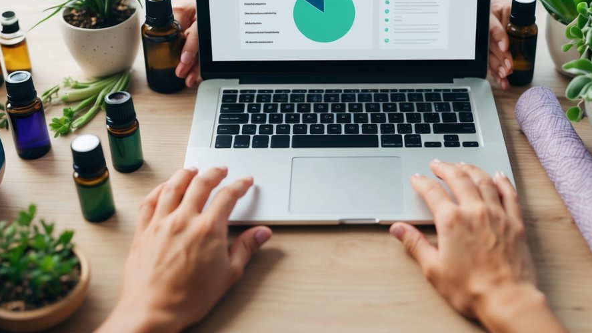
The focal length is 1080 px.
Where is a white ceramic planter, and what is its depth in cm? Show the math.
Position in the image: (104, 45)
Opposite edges: (69, 52), (139, 38)
Size in pixels = √((139 - 69)² + (52 - 38)²) = 71 px
True size ≈ 8.1 cm
Depth = focal length · true size / size in pixels = 1080 · 8.1 / 71 = 123.2 cm
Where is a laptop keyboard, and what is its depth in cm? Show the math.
Position in the image: (345, 118)
Opposite edges: (217, 119), (473, 118)
Size in pixels = √((473 - 217)² + (119 - 118)²) = 256 px
True size ≈ 27.3 cm
Depth = focal length · true size / size in pixels = 1080 · 27.3 / 256 = 115.2 cm
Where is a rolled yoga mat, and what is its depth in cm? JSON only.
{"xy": [583, 183], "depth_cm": 103.9}
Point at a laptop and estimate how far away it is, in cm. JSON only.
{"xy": [343, 47], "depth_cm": 118.8}
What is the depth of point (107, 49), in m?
1.214
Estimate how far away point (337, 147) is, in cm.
111.8
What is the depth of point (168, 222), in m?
0.989
